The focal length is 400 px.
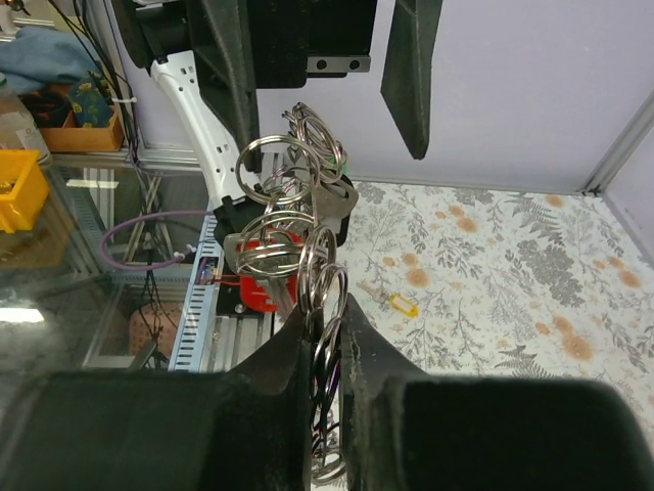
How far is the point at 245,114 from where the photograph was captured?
6.63 inches

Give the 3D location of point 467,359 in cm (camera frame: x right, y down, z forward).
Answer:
(19.9, 15.9, 58.1)

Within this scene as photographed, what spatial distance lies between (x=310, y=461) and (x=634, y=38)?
0.919m

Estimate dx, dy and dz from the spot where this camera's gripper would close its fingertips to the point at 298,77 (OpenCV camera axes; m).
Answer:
(-0.017, -0.117, 0.078)

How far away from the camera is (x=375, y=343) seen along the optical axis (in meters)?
0.095

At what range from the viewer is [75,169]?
2.490 feet

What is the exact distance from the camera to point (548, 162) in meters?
0.889

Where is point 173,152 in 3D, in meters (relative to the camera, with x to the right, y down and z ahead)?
(-0.325, -0.201, 0.822)

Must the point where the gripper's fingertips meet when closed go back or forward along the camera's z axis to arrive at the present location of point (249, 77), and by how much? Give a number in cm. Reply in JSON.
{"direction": "forward", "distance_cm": 1.9}

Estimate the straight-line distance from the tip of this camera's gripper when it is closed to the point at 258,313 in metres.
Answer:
0.468

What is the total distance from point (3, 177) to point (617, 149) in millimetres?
1194

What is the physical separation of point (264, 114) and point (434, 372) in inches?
22.30

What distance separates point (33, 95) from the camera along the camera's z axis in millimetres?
764

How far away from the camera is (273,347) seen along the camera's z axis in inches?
3.62

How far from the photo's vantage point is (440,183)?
2.953ft

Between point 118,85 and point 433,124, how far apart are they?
1.971 ft

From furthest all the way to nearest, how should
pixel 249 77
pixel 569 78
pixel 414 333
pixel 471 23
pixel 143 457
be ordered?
pixel 569 78 > pixel 471 23 > pixel 414 333 > pixel 249 77 > pixel 143 457

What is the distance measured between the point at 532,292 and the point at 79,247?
2.475 feet

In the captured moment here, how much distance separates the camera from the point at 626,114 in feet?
2.636

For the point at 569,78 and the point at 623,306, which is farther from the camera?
the point at 569,78

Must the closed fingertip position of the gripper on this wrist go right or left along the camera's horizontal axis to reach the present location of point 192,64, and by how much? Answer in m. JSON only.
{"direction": "left", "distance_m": 0.171}

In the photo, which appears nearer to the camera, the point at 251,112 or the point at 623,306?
the point at 251,112

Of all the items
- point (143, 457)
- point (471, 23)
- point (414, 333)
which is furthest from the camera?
point (471, 23)

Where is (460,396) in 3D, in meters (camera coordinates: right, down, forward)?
(0.011, 0.012, 0.033)

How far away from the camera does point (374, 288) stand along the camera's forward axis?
64.6cm

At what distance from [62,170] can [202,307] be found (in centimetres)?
43.1

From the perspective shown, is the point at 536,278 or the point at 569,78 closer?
the point at 536,278
